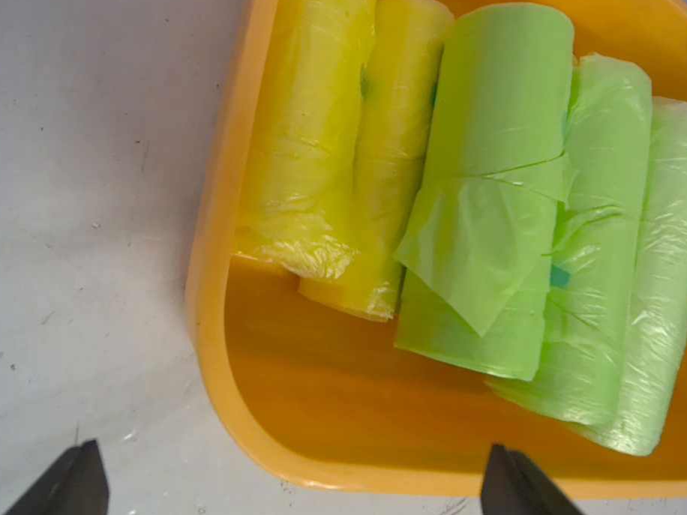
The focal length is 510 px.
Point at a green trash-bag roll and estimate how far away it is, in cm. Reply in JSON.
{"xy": [573, 392], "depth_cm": 19.1}
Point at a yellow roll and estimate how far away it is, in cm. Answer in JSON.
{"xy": [412, 20], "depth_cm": 21.8}
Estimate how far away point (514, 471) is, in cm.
8.6
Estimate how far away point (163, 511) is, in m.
0.195
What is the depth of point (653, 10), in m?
0.287
